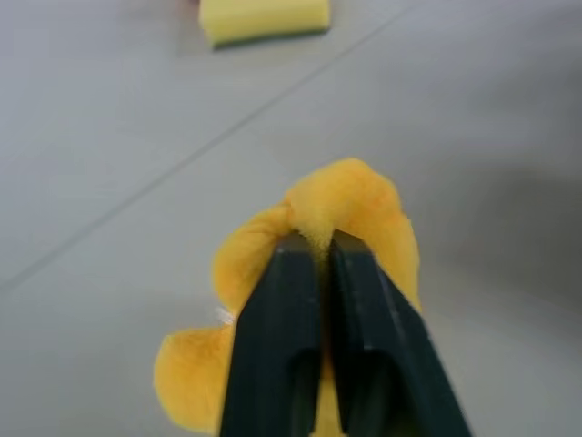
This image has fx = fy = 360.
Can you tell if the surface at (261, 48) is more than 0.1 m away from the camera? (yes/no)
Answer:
yes
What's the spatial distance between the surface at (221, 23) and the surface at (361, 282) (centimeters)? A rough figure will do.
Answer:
30
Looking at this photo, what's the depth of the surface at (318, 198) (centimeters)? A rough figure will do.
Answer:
9
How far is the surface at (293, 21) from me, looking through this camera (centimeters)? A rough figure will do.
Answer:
28
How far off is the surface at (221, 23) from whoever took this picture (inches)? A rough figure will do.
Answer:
12
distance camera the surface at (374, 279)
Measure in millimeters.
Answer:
69
